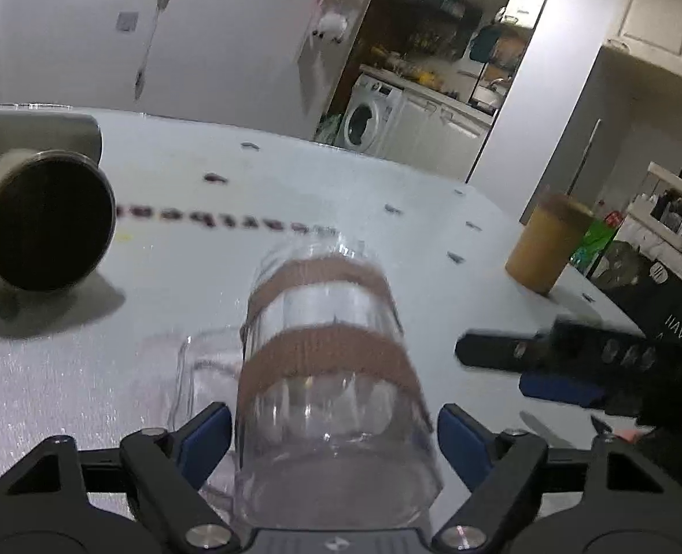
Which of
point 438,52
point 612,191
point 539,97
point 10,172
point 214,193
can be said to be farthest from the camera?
point 438,52

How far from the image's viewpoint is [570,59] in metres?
1.602

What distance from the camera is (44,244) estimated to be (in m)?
0.208

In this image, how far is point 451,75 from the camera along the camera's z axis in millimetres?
2921

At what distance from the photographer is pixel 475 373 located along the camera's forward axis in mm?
300

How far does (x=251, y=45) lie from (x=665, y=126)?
1.931 m

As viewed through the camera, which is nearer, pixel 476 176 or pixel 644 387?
pixel 644 387

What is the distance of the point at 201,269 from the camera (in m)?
0.293

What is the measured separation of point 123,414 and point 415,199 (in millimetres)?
547

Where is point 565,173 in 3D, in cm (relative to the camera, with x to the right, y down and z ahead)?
(105.1, -50.2, 180.0)

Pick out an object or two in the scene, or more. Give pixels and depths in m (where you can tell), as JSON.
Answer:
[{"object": "tan cup", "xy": [548, 245], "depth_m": 0.474}, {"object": "grey cup", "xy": [36, 137], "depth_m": 0.264}, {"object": "white table", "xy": [19, 380], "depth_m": 0.157}, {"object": "clear glass mug", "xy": [331, 392]}]

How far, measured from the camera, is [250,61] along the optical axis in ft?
3.719

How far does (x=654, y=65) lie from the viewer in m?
1.226

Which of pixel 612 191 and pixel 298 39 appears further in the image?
pixel 612 191

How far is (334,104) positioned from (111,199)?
3.421 meters

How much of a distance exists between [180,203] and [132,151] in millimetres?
144

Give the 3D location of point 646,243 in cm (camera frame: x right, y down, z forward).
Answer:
(122.3, -16.0, 141.6)

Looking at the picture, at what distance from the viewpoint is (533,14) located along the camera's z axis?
177.1cm
